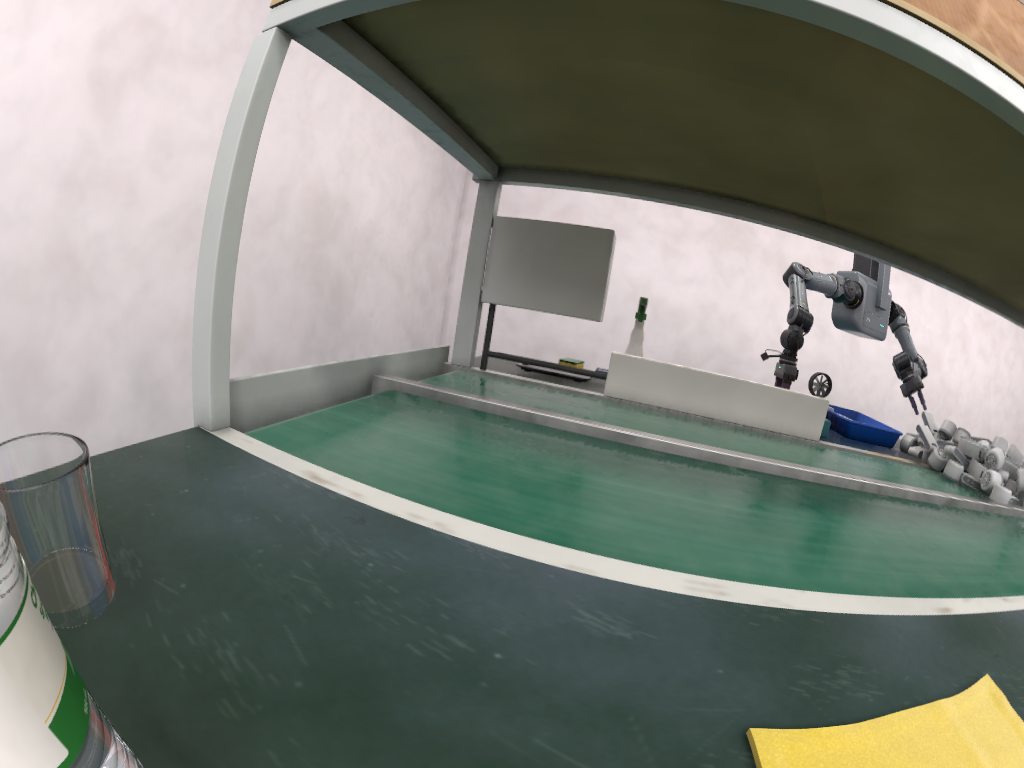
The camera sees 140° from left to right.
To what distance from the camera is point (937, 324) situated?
243.8 cm

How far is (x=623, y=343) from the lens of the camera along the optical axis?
11.045ft

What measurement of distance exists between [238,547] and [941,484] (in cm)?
133.2

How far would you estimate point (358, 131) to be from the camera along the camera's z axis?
2.05 meters

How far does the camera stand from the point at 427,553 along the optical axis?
0.980ft

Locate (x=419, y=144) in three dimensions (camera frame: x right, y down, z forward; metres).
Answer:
(-0.678, -1.755, 2.687)

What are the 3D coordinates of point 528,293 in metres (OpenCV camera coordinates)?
(0.041, -0.225, 1.026)

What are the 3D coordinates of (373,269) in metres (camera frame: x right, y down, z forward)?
(-0.913, -0.755, 2.600)

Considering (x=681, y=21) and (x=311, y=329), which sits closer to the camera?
(x=681, y=21)

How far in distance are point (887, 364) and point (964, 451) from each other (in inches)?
114.62

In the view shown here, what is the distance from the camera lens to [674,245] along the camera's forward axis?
3.13 metres

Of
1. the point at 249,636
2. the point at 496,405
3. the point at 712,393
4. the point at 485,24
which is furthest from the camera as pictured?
the point at 712,393

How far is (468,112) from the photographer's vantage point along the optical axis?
676 millimetres

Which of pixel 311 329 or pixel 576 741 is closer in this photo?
pixel 576 741

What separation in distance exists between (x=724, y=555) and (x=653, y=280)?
10.455 feet

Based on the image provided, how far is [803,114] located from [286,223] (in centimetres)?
209.9

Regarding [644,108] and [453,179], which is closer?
[644,108]

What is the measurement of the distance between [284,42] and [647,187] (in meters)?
0.83

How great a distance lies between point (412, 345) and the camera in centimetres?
334.9

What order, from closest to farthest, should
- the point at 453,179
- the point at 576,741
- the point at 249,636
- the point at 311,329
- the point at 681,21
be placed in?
the point at 576,741 → the point at 249,636 → the point at 681,21 → the point at 311,329 → the point at 453,179

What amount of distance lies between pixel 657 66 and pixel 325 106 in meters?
2.06

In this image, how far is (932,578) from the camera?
10.81 inches

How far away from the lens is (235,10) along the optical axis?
0.98m
